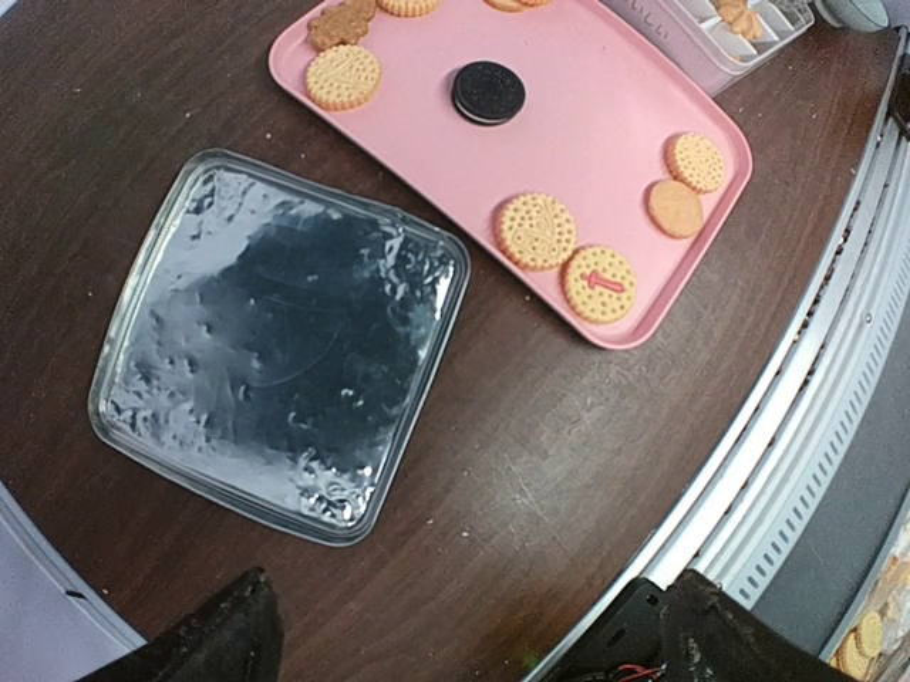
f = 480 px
From the wrist camera, does the pink tray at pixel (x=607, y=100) show up left or right of the gripper? Answer in a sentence.
The lateral correction needed for the pink tray is to the right.
how much further does the gripper need to advance to be level with the pink tray
Answer in m. Round it. Answer in a sentence.
Ignoring sideways offset, the pink tray is ahead of the fingertips along the gripper's pointing direction by 0.28m.
